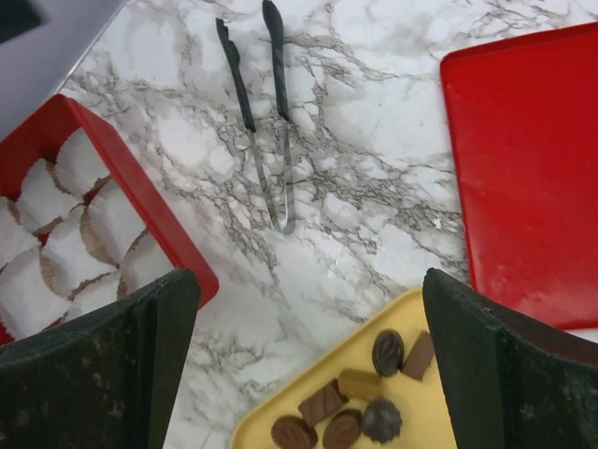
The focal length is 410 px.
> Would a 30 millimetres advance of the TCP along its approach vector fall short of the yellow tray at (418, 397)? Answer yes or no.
No
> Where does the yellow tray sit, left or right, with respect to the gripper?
Right
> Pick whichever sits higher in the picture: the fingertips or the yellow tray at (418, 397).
The fingertips
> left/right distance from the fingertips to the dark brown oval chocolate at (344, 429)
Right 21 millimetres
